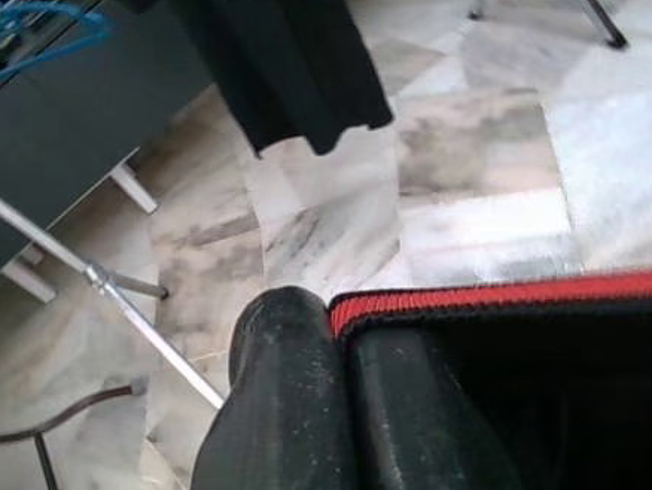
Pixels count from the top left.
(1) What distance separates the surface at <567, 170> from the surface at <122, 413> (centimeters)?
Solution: 100.7 centimeters.
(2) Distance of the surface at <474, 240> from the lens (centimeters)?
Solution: 110.7 centimeters.
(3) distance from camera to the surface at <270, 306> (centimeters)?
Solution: 8.5 centimeters.
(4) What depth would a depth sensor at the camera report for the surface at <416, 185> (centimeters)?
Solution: 126.0 centimeters.
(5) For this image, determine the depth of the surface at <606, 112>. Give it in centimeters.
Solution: 114.8 centimeters.
